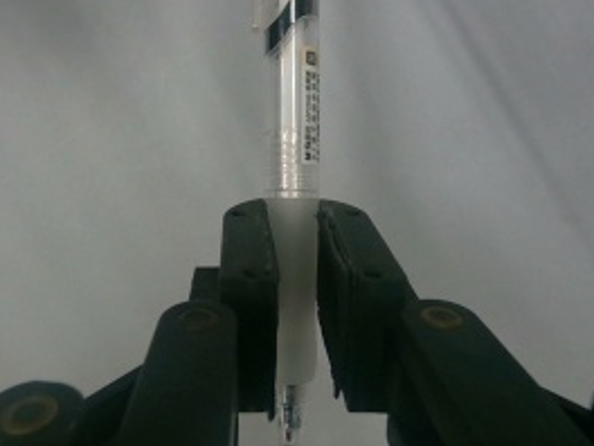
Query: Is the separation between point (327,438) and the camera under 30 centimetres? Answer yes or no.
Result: Yes
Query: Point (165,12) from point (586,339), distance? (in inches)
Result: The distance is about 6.2 inches.
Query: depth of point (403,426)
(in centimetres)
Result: Point (403,426) sits about 7.1 centimetres away.
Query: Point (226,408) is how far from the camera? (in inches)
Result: 2.2 inches from the camera.
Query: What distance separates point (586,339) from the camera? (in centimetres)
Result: Depth: 14.9 centimetres.
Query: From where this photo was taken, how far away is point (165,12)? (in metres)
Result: About 0.147 metres.
